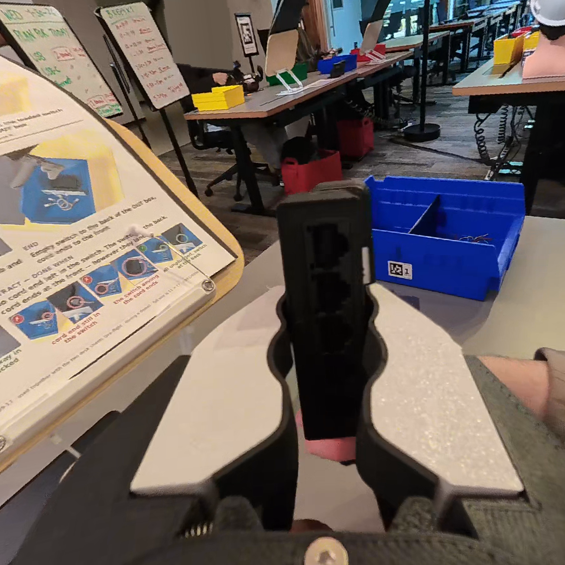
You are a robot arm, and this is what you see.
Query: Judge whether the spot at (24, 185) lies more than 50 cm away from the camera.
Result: no
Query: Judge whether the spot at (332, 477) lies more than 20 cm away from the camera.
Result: yes
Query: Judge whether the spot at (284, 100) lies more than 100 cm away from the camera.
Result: yes
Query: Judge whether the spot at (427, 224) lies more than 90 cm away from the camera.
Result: no
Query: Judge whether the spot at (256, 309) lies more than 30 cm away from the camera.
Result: no
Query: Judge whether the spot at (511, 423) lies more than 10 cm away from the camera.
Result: no
